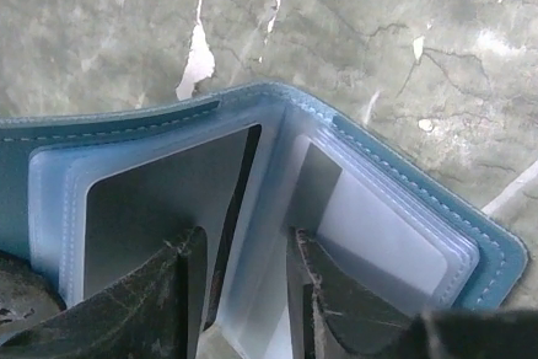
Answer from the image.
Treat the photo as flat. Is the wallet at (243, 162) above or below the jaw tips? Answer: above
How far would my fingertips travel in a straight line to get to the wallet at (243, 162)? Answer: 0.8 in
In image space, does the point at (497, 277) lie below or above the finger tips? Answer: below
